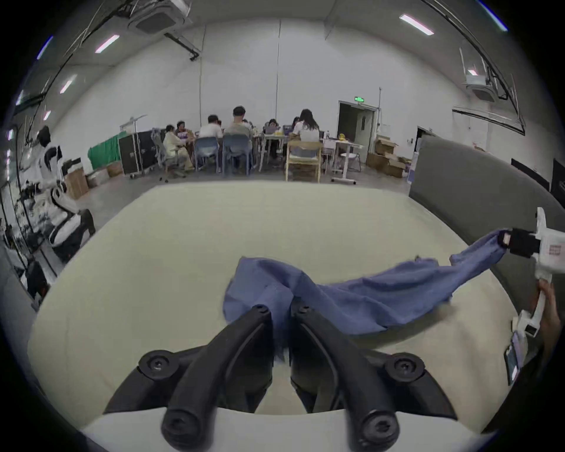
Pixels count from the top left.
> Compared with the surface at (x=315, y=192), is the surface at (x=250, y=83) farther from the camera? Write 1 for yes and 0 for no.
1
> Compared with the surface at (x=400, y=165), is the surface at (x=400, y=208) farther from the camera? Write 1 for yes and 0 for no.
0
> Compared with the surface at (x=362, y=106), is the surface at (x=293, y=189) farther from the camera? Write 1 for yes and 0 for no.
0
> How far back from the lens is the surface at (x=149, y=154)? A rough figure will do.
3.6 m
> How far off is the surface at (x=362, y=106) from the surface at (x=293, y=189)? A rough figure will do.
6.0 m
